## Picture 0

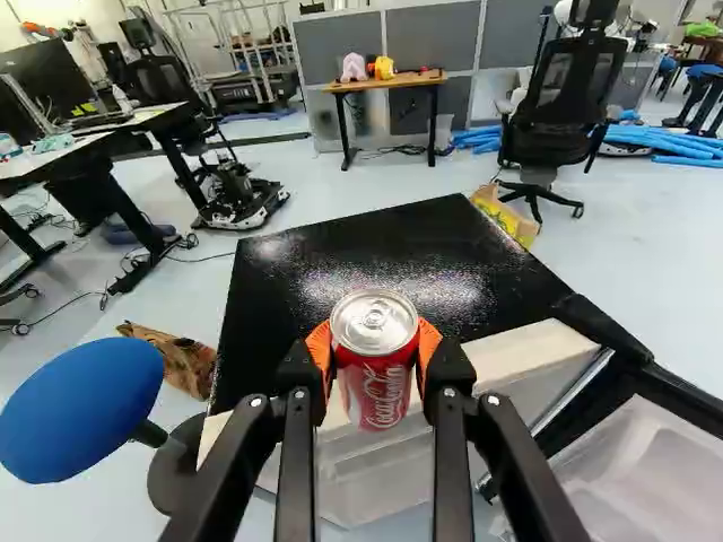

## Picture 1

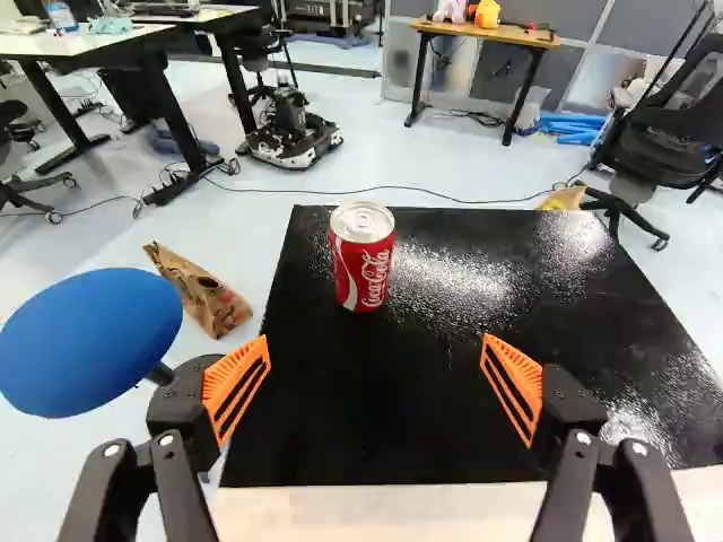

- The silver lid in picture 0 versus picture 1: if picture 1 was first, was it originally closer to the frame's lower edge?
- no
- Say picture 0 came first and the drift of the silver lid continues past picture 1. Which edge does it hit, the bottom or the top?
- the top
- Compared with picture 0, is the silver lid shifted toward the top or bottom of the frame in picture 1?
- top
